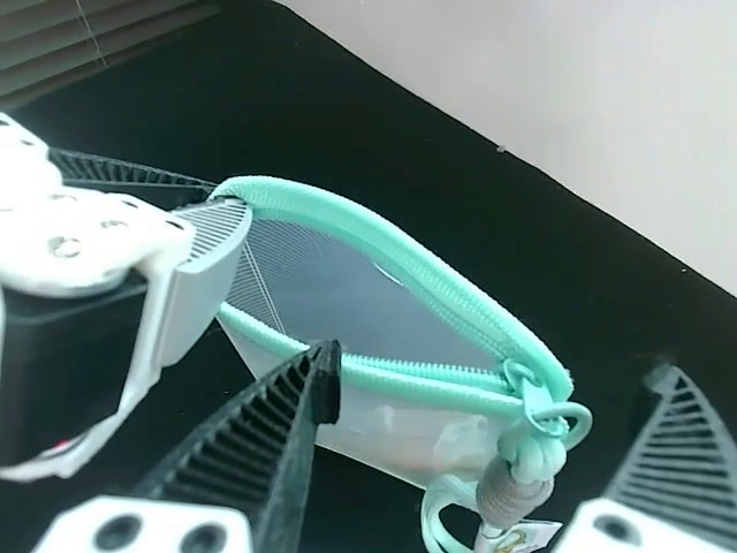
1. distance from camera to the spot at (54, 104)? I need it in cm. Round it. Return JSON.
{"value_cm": 49}
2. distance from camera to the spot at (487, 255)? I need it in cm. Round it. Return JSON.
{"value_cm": 41}
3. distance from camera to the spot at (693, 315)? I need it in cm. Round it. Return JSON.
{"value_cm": 38}
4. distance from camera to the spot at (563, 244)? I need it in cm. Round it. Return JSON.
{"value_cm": 41}
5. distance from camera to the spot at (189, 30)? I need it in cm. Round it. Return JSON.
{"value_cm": 55}
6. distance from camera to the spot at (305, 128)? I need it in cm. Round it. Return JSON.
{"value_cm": 48}
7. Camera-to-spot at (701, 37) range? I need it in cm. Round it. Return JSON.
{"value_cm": 29}
